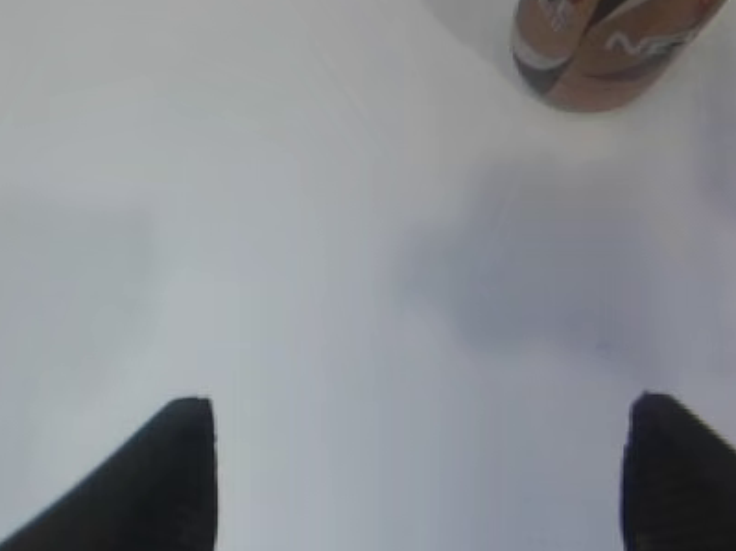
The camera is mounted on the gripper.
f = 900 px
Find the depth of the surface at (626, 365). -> Looks like 31.7 centimetres.
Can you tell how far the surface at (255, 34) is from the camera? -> The camera is 33.5 centimetres from the surface at (255, 34).
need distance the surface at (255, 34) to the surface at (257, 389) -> It comes to 13.1 centimetres.
